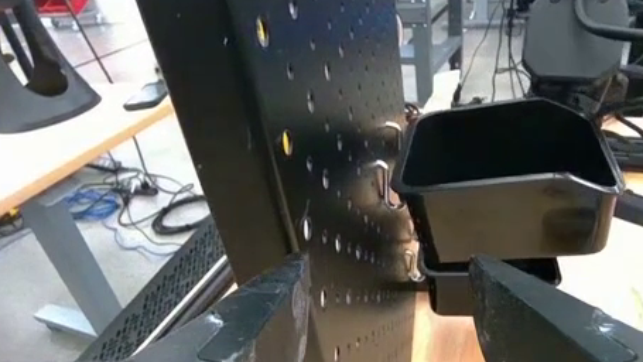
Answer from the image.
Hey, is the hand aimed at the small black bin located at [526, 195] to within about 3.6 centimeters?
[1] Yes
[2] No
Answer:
2
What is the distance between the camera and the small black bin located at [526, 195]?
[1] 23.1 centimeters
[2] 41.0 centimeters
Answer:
1
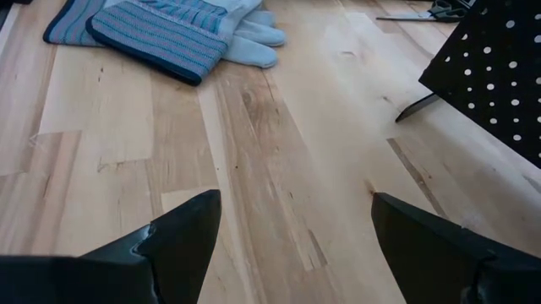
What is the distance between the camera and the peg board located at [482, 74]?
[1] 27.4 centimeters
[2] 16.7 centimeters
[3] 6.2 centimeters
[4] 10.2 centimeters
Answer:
1
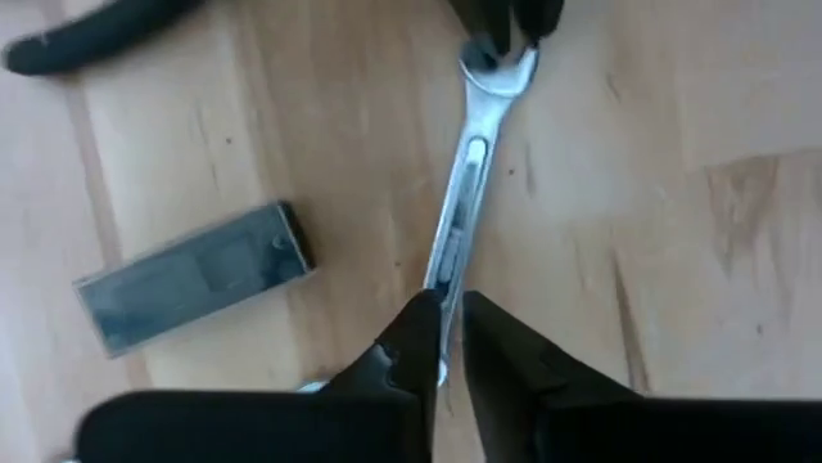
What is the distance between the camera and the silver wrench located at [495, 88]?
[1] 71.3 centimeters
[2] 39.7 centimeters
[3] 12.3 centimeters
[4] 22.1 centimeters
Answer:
3
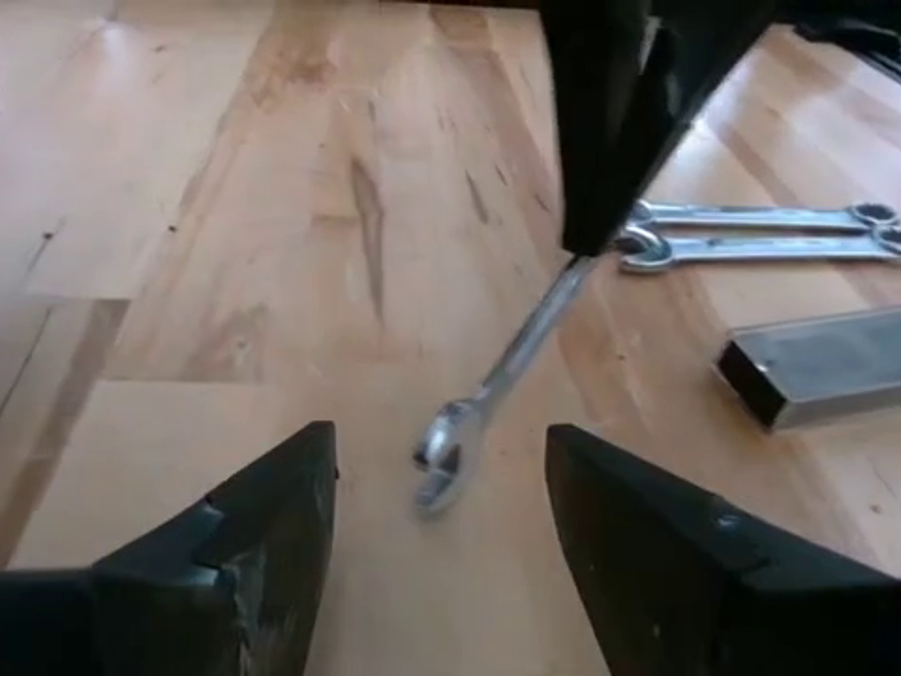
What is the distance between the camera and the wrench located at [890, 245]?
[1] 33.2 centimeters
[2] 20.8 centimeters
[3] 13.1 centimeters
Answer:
2
